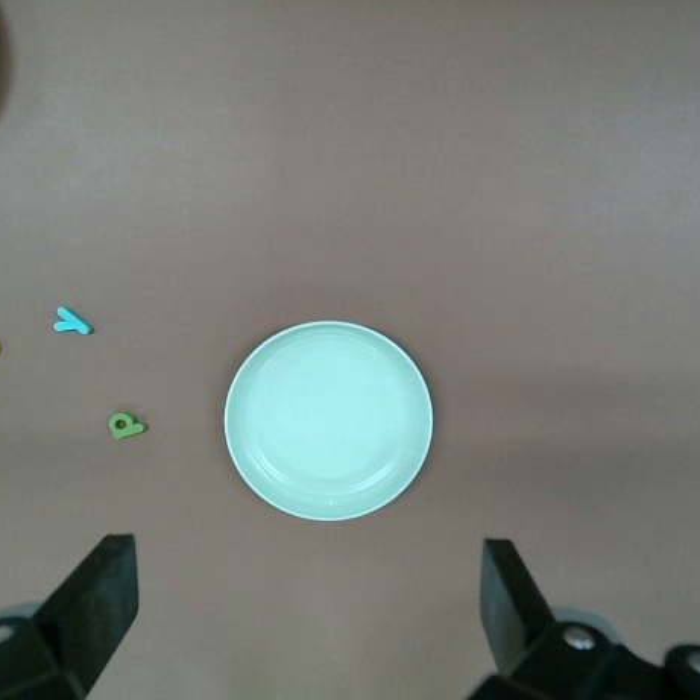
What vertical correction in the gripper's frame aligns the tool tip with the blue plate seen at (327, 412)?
2.4 in down
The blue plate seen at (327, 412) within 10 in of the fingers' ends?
No
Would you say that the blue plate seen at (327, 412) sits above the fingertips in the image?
Yes
